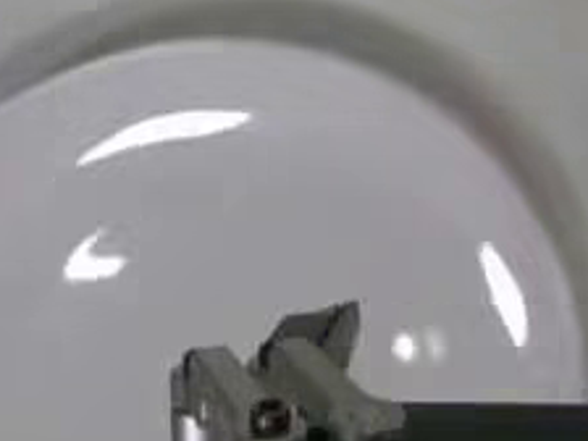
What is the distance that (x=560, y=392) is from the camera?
405 millimetres

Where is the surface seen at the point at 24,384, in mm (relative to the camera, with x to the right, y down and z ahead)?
(-112, 69, 415)

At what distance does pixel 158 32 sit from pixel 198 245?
0.096 m

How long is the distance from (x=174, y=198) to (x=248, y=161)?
3.6 cm

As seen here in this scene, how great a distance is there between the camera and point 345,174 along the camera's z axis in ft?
1.296

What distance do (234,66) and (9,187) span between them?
0.106 meters

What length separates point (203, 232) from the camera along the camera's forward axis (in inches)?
15.89

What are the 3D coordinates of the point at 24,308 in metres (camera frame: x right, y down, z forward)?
(-0.111, 0.036, 0.409)

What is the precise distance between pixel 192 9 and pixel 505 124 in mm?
153

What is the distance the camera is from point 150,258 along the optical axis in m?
0.406

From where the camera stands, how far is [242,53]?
376mm

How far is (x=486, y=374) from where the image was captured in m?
0.409

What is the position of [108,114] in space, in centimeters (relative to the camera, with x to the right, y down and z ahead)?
(-7.6, -4.6, 38.7)

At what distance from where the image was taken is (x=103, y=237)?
1.325 feet

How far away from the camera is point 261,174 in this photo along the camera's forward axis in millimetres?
398

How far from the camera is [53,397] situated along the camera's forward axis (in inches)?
16.36

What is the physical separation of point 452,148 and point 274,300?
0.349 feet

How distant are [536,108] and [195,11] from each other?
0.538 feet
